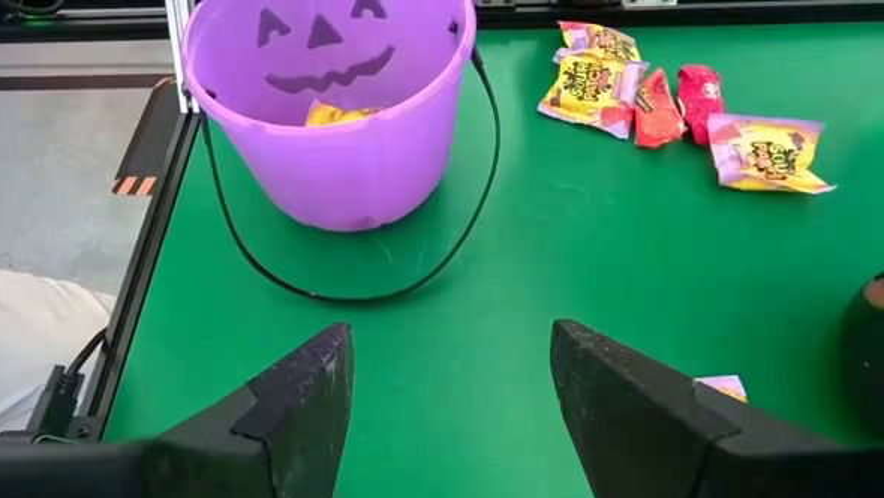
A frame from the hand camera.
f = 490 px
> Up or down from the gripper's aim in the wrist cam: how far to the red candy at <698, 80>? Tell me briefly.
It's 2.4 in up.
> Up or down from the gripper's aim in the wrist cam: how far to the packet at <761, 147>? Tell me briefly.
It's 0.4 in up.
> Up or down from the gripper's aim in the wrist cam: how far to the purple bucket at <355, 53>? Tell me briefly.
It's 3.1 in up.
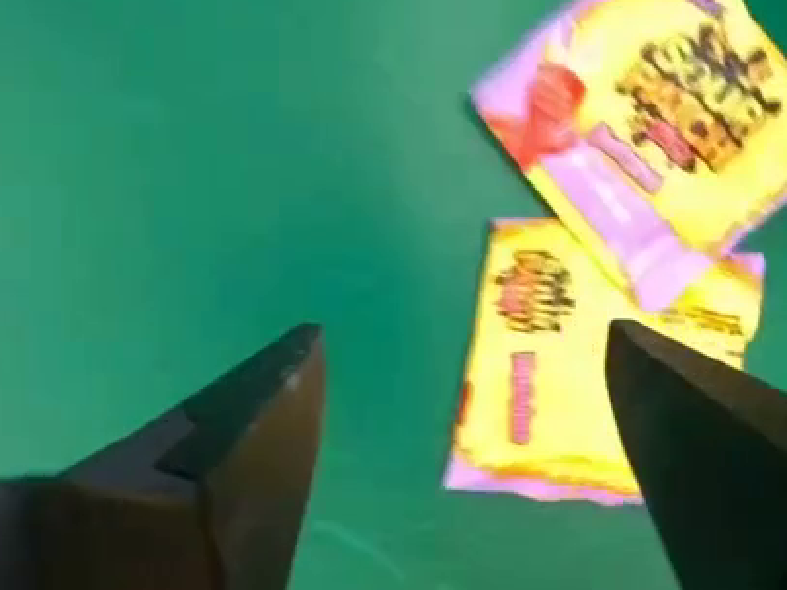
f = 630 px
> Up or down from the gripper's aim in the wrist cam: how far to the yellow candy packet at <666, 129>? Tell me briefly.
It's 1.0 in up.
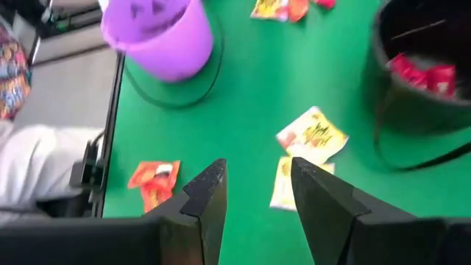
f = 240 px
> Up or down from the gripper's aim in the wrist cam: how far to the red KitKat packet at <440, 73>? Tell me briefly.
It's 0.5 in up.
